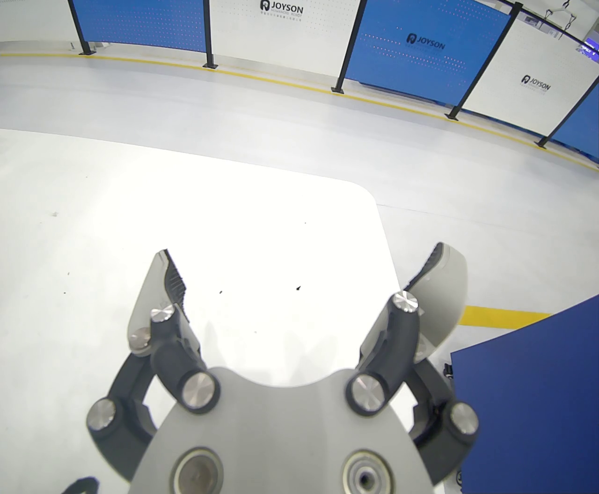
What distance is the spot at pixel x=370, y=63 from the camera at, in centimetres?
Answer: 228
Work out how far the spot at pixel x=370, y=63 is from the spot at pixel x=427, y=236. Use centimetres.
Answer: 207
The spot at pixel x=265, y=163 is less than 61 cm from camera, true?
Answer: No
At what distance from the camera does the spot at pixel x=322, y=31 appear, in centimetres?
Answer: 208
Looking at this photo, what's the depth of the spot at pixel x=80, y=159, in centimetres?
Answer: 35
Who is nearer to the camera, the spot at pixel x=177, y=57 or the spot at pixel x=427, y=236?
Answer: spot at pixel x=427, y=236
